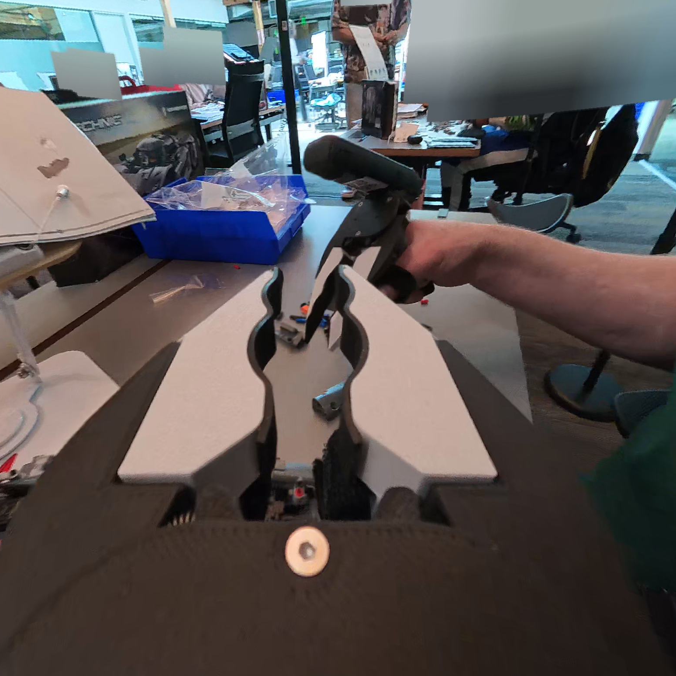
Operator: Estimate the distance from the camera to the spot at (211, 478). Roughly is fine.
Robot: Approximately 65 millimeters.
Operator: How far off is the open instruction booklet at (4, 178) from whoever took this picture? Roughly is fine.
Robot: Approximately 289 millimeters.
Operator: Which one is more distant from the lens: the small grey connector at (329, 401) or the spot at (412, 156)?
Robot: The spot at (412, 156).
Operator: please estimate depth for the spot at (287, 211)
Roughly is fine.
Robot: Approximately 619 millimeters.
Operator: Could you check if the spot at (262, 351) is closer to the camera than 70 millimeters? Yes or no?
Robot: No.
